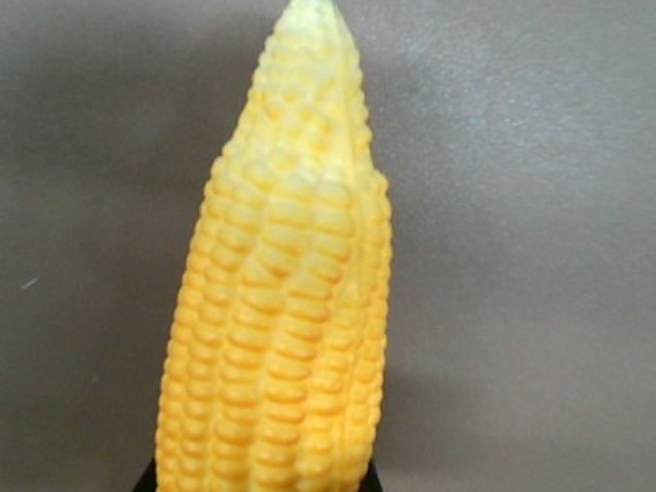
Q1. Tell which is farther away: pixel (652, 403) or pixel (351, 464).
A1. pixel (652, 403)

Q2. Compute the norm of the vector from pixel (652, 403) to pixel (575, 188).
A2. 6.5 centimetres

Q3. What depth would a depth sensor at the camera report for pixel (575, 188)?
A3. 15.5 centimetres

Q4. Let me know the depth of pixel (3, 300).
A4. 15.8 centimetres

Q5. Please estimate how far pixel (3, 300) lies from pixel (351, 464).
A5. 10.0 centimetres

Q6. Where along the depth axis is pixel (5, 427), counting from the camera?
A6. 16.7 centimetres

Q7. Give the 3D distance separating pixel (443, 234) and pixel (5, 427).
A7. 13.1 centimetres

Q8. Estimate depth: pixel (443, 234).
A8. 15.7 centimetres

